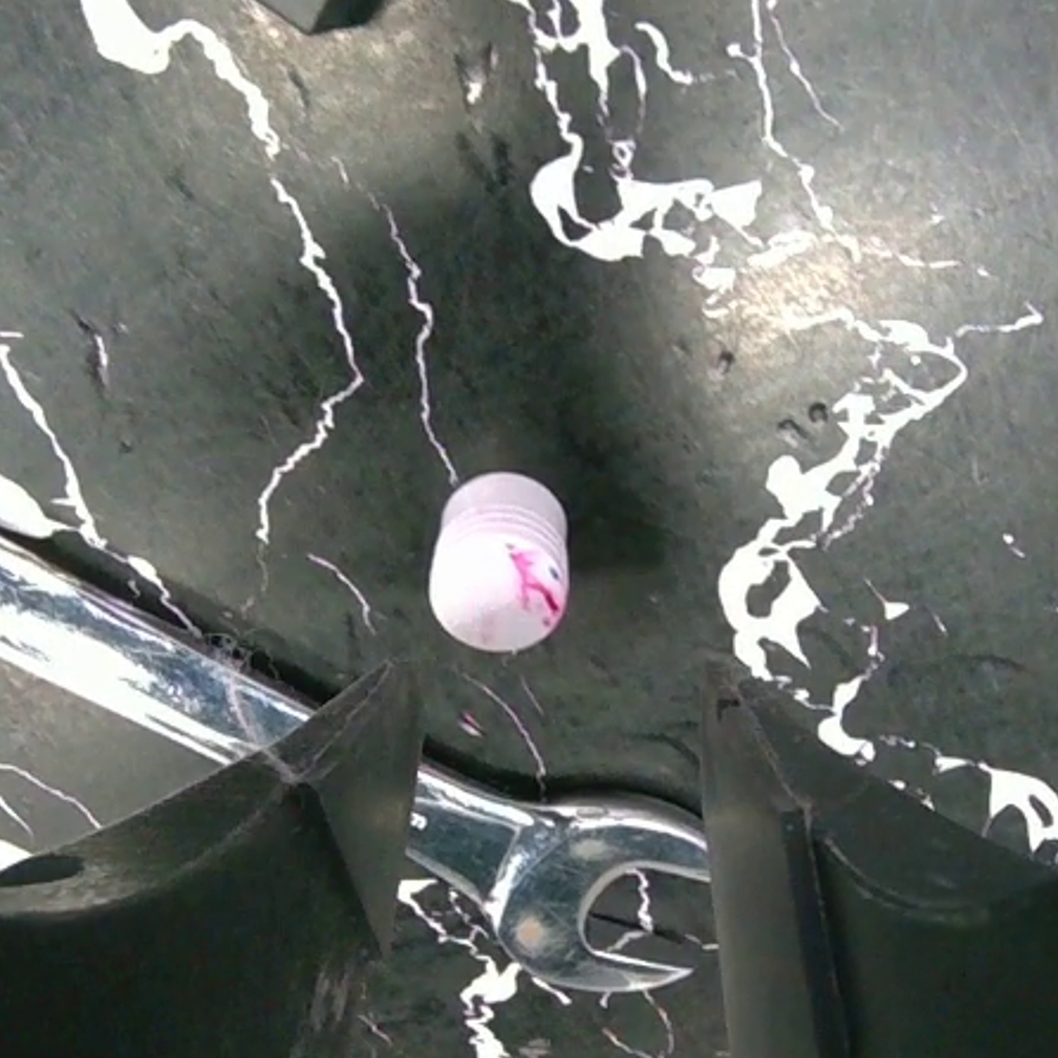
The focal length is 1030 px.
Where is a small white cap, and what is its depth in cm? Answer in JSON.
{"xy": [499, 561], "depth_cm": 14.7}
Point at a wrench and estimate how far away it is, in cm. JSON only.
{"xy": [77, 625], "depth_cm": 16.3}
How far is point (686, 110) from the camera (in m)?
0.137
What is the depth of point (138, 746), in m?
0.182
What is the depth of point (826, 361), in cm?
15.6
